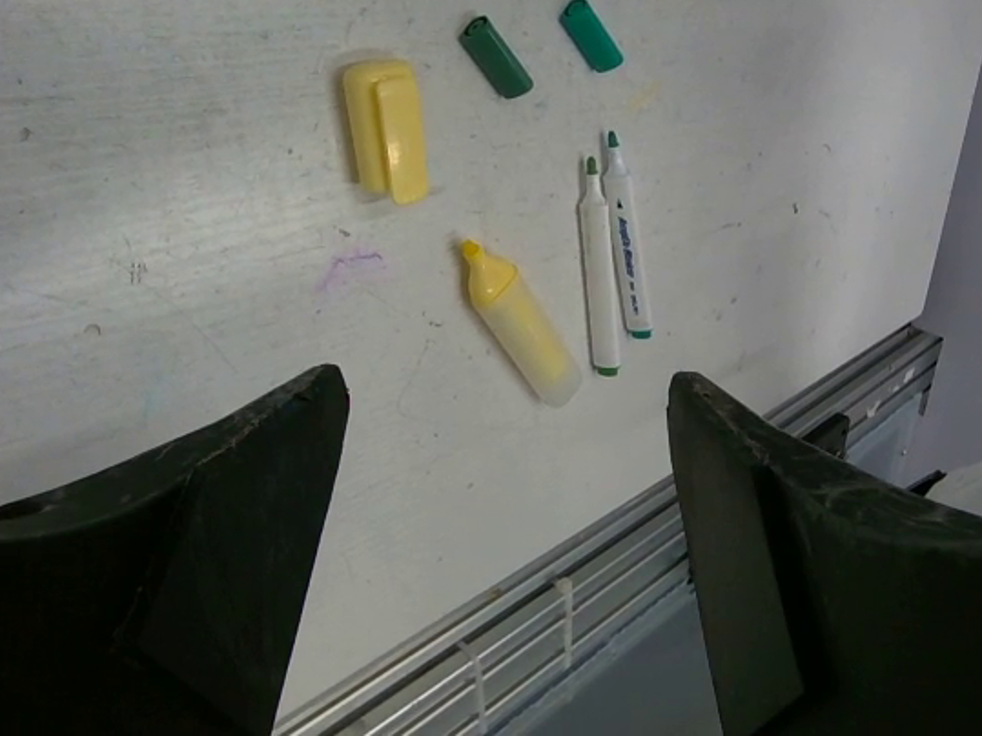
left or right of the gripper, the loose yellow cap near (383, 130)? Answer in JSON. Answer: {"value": "left"}
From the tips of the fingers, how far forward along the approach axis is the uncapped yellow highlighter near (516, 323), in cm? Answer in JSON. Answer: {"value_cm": 10.1}
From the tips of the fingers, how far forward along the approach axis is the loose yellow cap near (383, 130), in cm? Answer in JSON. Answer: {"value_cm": 10.2}
